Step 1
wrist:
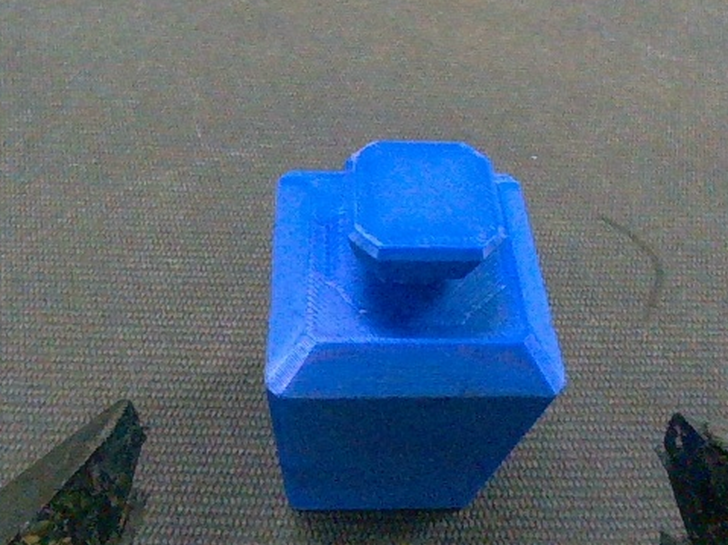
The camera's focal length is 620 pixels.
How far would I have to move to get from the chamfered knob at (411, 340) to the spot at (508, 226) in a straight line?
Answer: I'd say 2.9 centimetres.
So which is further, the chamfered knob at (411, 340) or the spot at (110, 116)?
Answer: The spot at (110, 116) is deeper.
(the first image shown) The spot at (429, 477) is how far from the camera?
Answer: Somewhere near 12.5 centimetres.
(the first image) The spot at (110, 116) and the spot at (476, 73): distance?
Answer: Straight line: 14.7 centimetres.
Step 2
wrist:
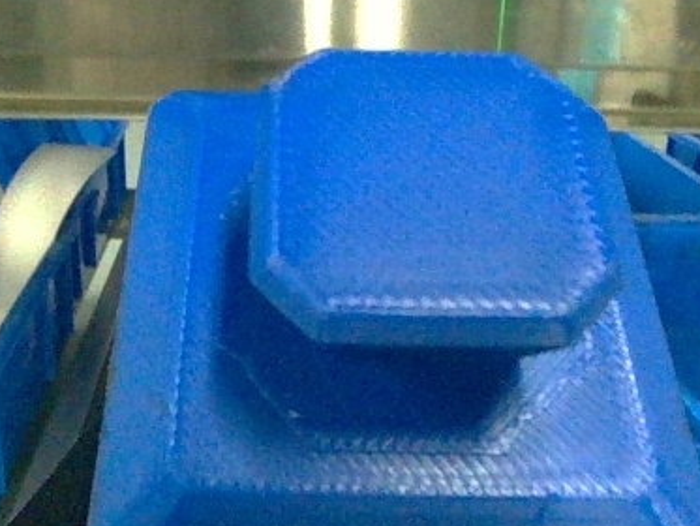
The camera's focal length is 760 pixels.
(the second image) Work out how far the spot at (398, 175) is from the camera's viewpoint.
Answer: Approximately 5.9 centimetres.
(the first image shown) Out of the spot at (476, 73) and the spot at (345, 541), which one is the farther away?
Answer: I think the spot at (476, 73).
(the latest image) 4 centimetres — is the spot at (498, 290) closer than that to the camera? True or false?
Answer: false
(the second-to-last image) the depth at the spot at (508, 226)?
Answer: 10.5 centimetres, roughly.
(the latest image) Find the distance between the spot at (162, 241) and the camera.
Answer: About 6.3 centimetres.
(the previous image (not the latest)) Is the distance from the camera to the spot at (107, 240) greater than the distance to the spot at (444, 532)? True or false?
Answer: true
